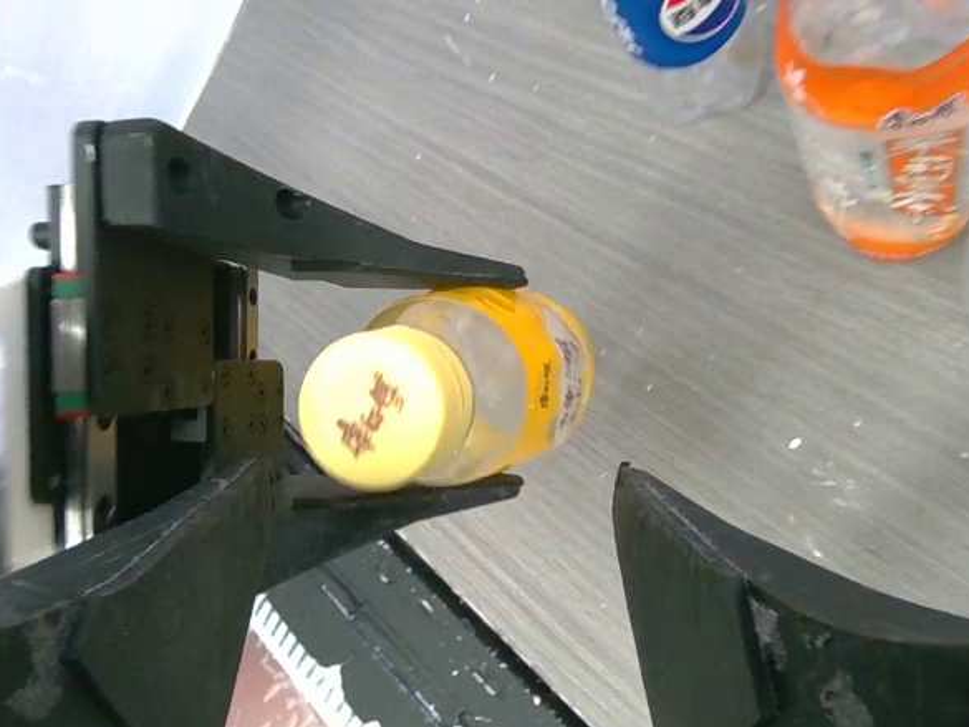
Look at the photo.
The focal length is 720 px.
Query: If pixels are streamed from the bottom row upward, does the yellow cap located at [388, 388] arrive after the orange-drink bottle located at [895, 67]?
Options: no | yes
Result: no
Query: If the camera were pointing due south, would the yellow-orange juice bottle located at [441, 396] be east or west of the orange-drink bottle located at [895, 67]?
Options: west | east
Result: east
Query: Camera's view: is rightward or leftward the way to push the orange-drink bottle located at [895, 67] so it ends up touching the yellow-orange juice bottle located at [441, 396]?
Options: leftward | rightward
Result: leftward
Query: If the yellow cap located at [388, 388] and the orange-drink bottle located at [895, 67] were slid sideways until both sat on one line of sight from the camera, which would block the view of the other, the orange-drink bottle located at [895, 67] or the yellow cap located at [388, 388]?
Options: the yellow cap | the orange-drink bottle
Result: the yellow cap
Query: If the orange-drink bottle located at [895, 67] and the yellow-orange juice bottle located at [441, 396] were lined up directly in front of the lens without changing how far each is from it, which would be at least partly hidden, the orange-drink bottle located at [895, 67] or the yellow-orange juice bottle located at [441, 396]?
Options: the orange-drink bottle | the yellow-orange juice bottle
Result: the orange-drink bottle
